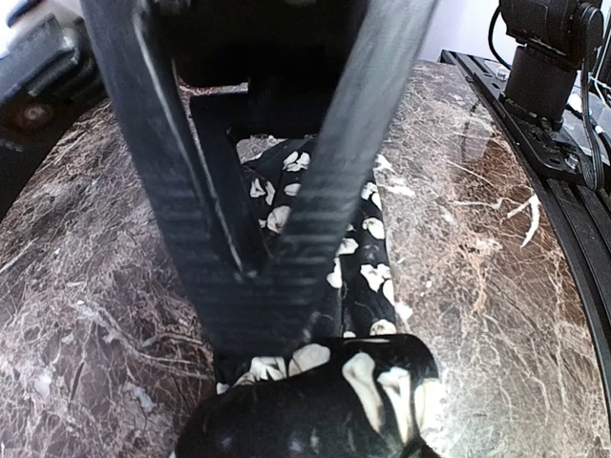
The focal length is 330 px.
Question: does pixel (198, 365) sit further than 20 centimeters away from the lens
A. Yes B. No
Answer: B

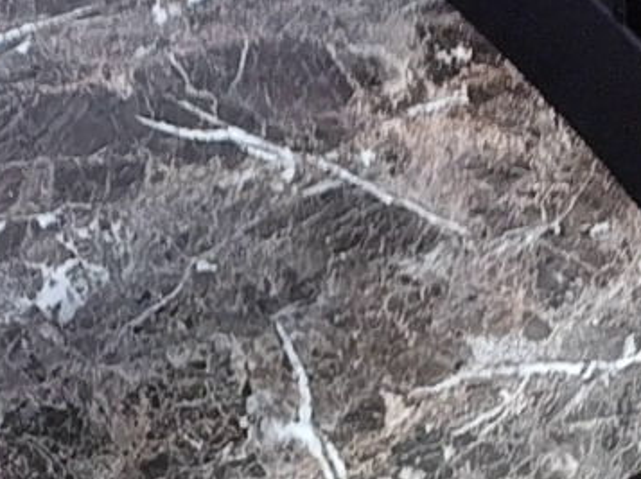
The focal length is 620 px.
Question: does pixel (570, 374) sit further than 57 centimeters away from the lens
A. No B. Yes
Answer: A

